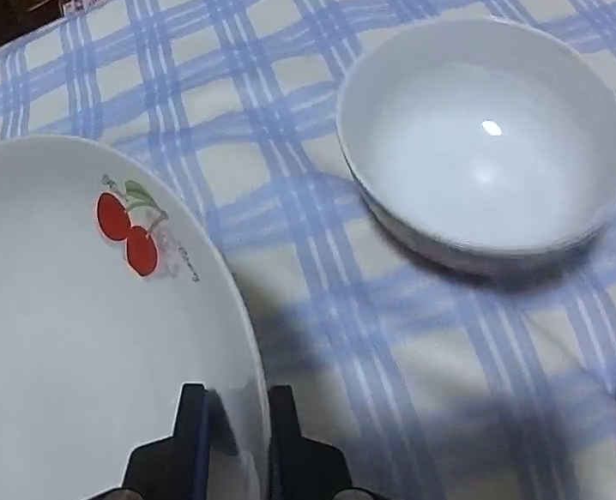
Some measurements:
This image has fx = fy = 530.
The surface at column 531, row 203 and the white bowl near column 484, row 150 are 3.1 centimetres apart.
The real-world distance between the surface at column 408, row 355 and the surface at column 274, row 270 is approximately 6.4 centimetres.
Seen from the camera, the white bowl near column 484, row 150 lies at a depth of 22.1 centimetres.
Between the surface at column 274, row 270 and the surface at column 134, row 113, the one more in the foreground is the surface at column 274, row 270.
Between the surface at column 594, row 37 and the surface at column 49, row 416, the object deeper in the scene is the surface at column 594, row 37.
